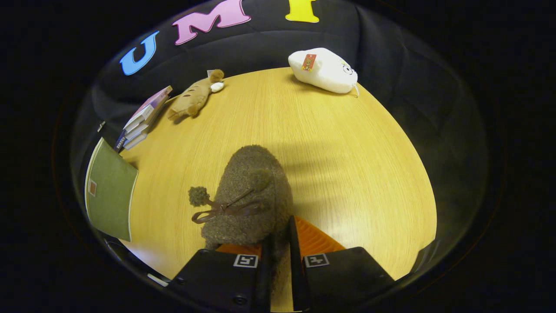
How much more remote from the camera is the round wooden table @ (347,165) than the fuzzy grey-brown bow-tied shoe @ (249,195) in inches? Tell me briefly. 3.1 inches farther.
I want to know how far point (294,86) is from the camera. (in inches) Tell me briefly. Maybe 13.7 inches.
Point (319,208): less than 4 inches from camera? no
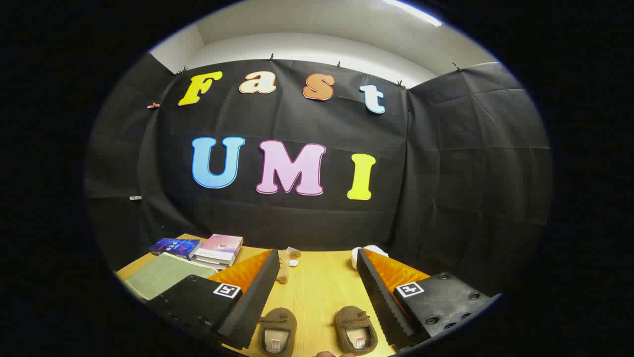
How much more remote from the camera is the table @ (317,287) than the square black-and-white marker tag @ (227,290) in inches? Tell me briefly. 16.2 inches farther.
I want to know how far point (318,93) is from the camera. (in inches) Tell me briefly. Maybe 32.8 inches.
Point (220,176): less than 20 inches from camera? no
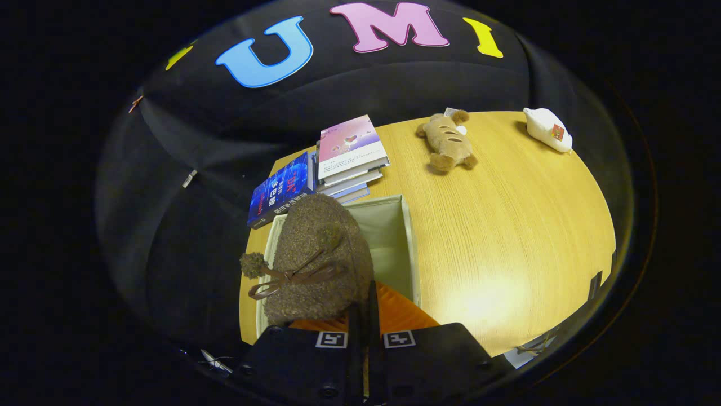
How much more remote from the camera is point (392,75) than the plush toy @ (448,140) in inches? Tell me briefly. 3.3 inches farther.
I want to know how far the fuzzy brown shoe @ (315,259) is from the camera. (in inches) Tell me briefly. Maybe 4.8 inches.
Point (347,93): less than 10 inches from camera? no
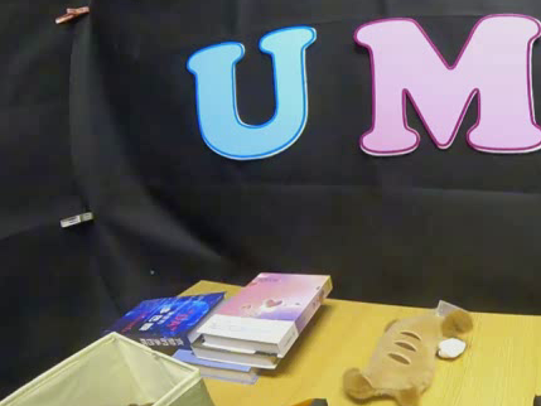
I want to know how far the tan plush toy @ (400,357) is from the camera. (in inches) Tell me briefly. Maybe 20.7 inches.
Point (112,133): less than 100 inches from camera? yes
